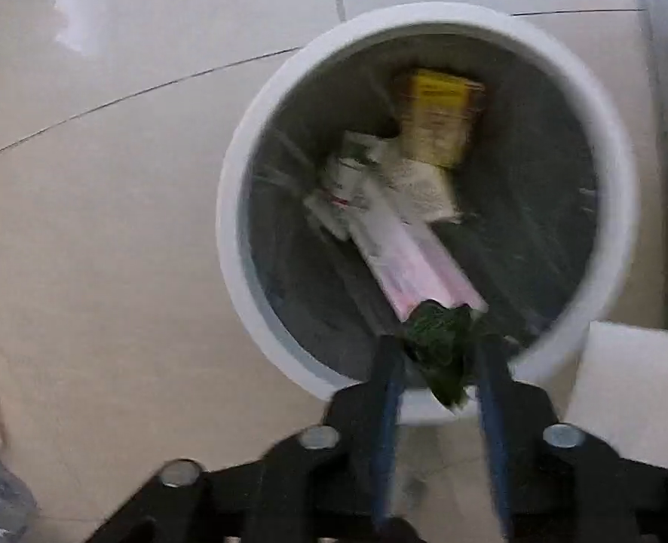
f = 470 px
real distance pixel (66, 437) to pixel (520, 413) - 28.5 inches.
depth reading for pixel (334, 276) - 14.7 inches.
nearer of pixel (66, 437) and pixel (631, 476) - Pixel (631, 476).
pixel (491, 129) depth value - 13.6 inches.
